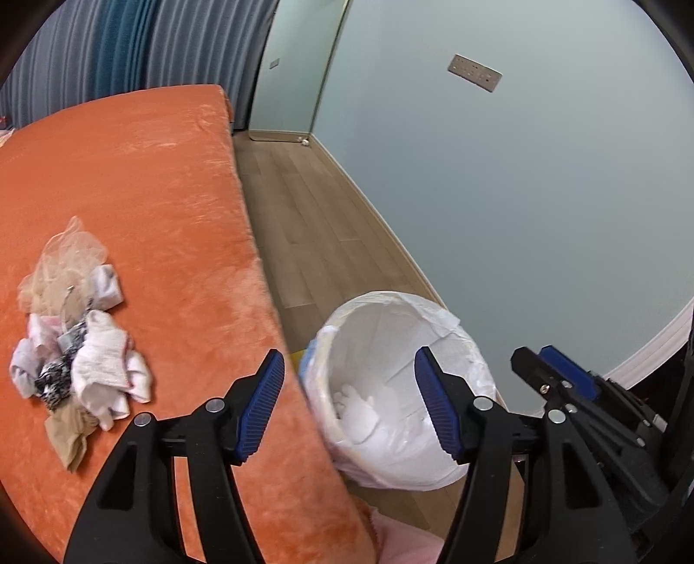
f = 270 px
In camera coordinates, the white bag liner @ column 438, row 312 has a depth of 37.3 cm.
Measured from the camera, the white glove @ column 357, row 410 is 46.2 cm away.
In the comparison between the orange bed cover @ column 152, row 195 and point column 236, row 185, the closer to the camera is the orange bed cover @ column 152, row 195.
